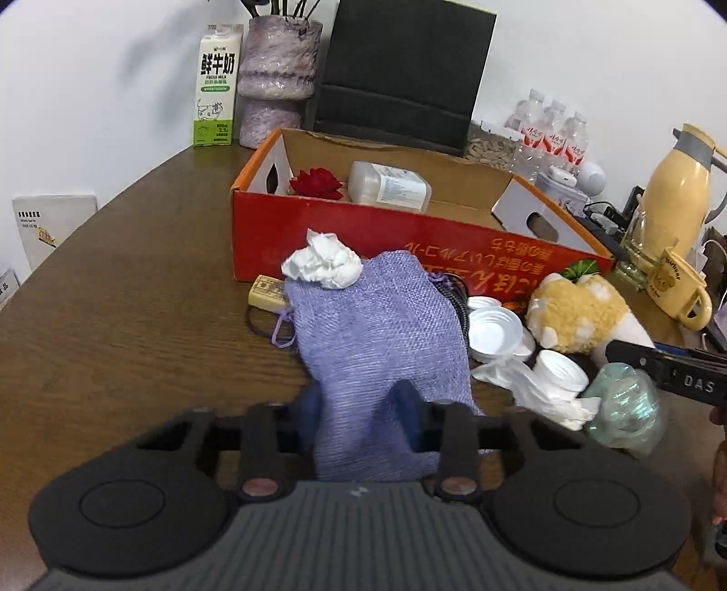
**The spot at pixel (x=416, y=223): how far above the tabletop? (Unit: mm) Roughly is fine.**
66 mm.

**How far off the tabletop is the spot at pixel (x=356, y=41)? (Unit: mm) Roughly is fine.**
208 mm.

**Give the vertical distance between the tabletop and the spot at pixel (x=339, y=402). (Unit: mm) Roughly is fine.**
24 mm.

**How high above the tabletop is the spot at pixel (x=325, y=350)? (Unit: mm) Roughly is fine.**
24 mm.

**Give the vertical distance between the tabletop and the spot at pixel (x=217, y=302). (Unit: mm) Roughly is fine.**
0 mm.

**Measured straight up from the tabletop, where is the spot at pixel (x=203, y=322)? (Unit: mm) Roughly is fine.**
0 mm.

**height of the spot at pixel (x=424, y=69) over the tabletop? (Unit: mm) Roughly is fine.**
182 mm.

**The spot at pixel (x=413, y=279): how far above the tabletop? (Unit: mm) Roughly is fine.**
44 mm.

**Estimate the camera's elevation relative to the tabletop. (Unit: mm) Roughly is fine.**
154 mm.

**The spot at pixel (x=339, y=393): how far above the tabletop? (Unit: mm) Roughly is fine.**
25 mm.

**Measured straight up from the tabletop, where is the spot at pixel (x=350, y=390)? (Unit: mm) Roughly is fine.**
26 mm.

